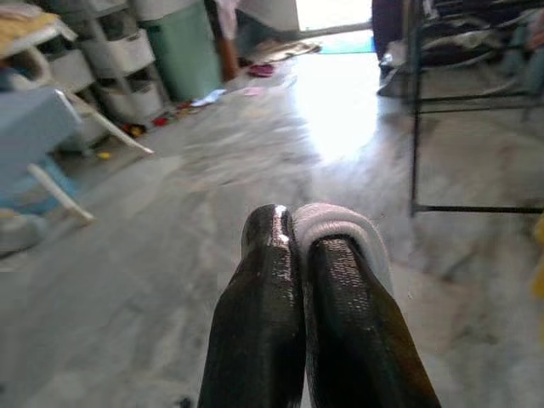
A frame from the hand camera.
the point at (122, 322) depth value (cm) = 99.7
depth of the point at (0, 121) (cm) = 31.8
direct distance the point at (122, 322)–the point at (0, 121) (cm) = 82.1
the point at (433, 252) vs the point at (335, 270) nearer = point at (335, 270)
